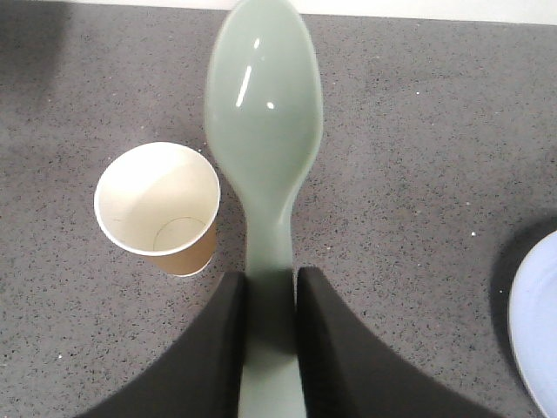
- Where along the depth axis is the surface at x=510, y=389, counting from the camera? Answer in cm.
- 37.3 cm
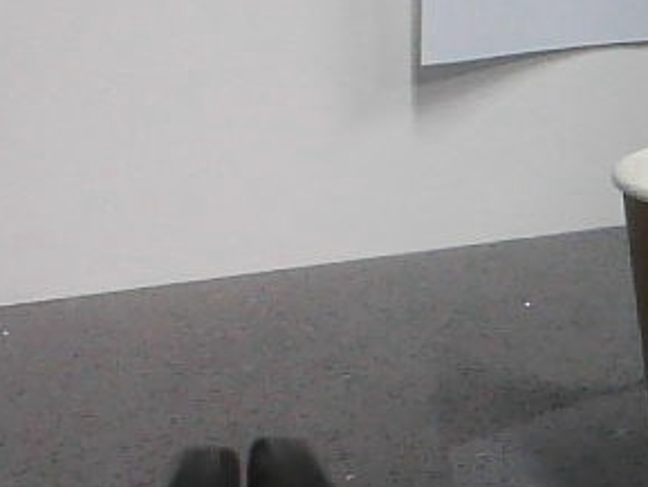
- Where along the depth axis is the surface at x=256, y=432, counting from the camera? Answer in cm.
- 45.6 cm
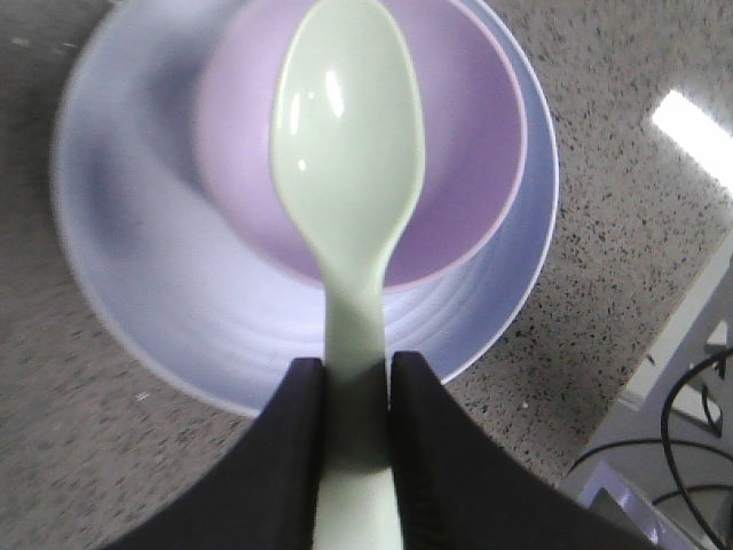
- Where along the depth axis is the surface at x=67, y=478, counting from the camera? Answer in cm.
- 24.9 cm
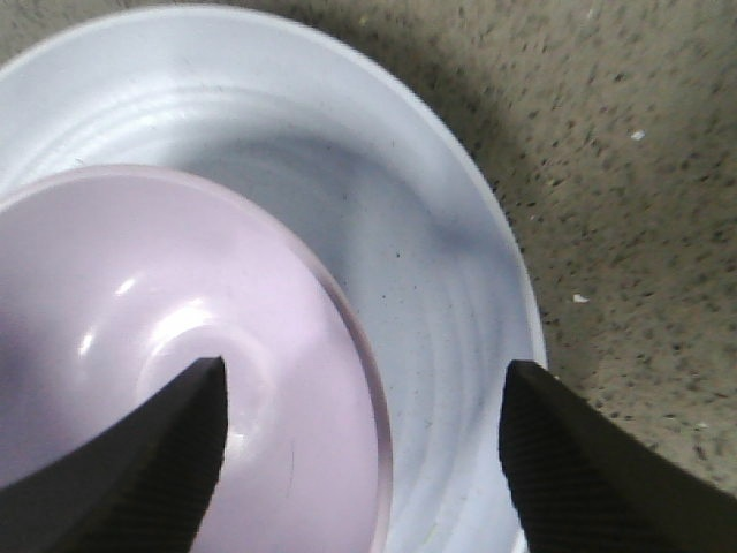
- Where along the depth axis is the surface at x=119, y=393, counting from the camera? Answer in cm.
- 18.2 cm
